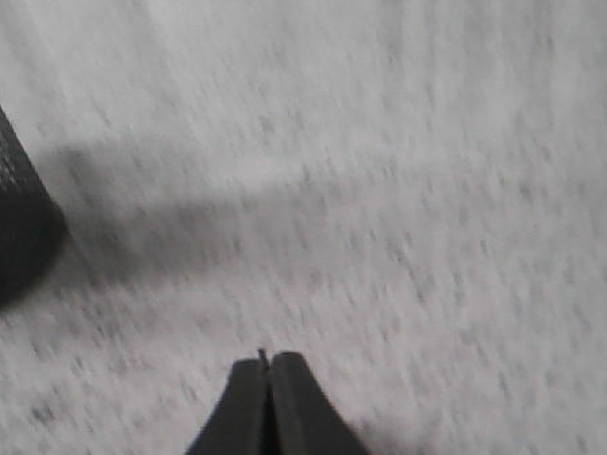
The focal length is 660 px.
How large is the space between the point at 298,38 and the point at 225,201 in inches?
4.76

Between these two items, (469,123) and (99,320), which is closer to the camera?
(99,320)

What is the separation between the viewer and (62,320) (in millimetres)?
189

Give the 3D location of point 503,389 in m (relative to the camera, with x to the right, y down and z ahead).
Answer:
(0.043, 0.035, 0.146)

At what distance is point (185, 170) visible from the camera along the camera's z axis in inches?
9.40

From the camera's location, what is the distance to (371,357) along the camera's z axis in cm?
15.9

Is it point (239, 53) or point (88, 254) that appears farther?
point (239, 53)

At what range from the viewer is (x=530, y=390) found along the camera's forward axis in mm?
145

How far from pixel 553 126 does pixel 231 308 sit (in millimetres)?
120

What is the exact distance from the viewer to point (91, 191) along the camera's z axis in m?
0.24

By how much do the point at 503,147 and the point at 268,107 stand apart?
0.10m

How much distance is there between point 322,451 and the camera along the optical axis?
82mm

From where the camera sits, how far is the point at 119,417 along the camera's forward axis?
158 mm

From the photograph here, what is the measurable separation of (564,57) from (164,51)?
18.3 cm

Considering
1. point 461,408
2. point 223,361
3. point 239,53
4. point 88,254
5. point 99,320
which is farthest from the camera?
point 239,53

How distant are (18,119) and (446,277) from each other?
0.22 m

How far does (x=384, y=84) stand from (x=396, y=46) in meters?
0.03

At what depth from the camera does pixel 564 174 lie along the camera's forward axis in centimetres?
19.8

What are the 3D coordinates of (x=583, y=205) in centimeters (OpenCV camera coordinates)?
(7.6, -0.6, 18.7)

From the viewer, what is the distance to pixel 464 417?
142 millimetres

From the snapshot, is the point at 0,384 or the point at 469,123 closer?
the point at 0,384

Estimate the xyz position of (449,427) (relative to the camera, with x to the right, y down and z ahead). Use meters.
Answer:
(0.030, 0.042, 0.141)

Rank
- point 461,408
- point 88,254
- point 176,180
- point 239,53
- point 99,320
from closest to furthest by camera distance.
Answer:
point 461,408 → point 99,320 → point 88,254 → point 176,180 → point 239,53
